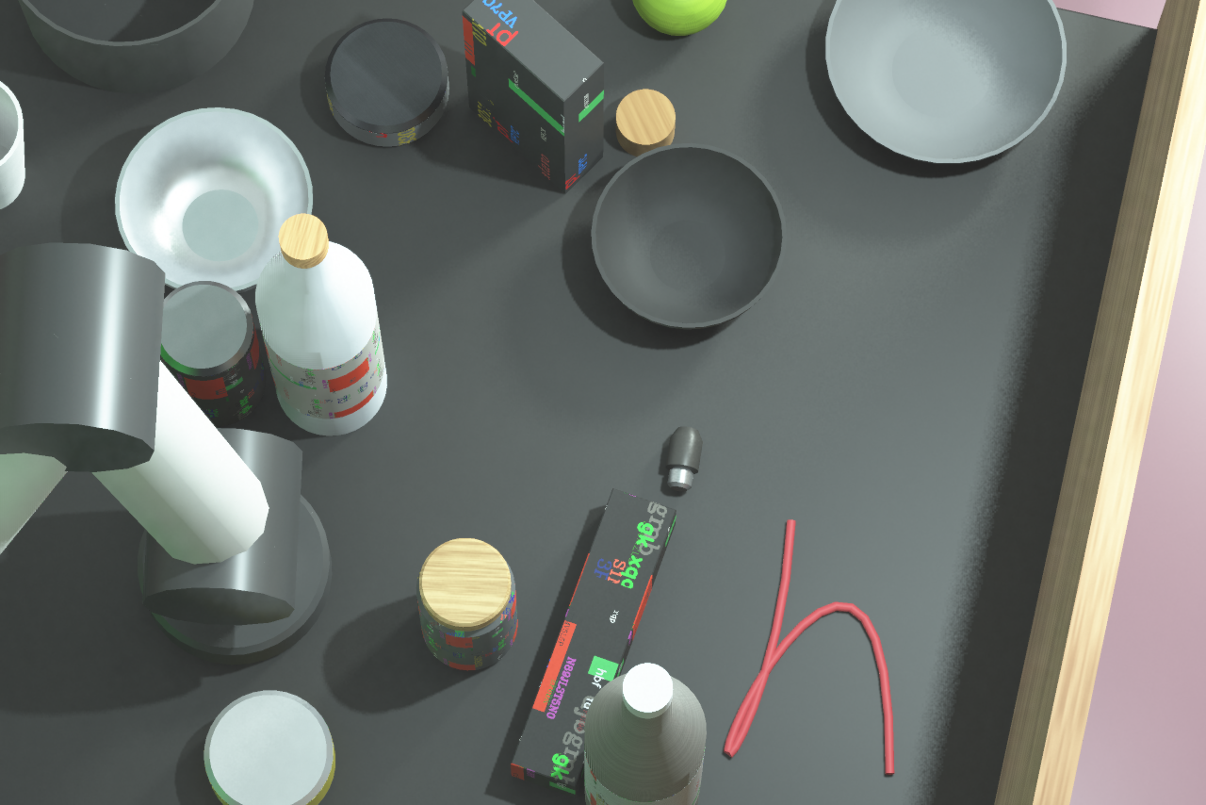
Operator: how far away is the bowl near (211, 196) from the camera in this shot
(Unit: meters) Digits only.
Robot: 2.94
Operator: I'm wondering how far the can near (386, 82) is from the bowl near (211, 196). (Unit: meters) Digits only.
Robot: 0.14
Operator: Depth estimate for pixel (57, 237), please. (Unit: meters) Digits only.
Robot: 2.93
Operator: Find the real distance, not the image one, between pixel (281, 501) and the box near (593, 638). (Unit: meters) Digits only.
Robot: 0.24
